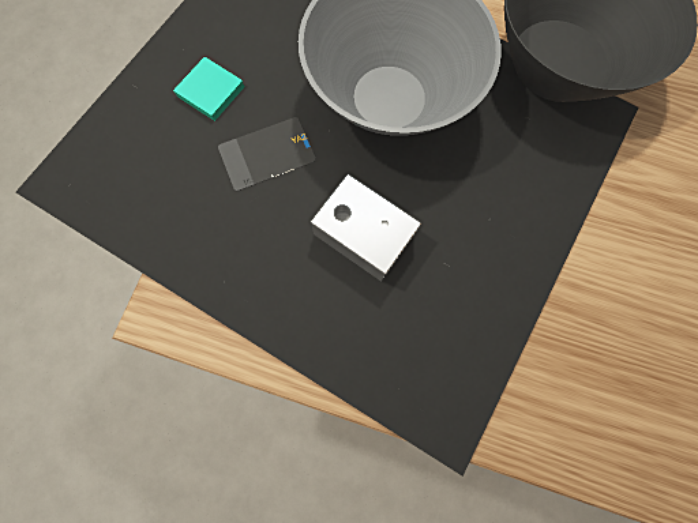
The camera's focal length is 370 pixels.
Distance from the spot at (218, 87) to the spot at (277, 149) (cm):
9
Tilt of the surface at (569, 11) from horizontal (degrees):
56
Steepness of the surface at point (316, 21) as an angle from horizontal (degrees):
64
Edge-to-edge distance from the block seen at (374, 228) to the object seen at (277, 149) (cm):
5
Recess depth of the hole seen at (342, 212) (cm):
2
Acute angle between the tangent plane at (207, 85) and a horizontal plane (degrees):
0
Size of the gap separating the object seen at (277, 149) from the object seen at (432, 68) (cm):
5
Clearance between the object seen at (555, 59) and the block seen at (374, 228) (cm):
17
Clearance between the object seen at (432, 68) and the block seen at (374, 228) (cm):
4
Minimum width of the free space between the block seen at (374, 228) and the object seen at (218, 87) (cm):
15
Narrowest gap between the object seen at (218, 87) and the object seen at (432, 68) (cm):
9
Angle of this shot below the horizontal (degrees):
77
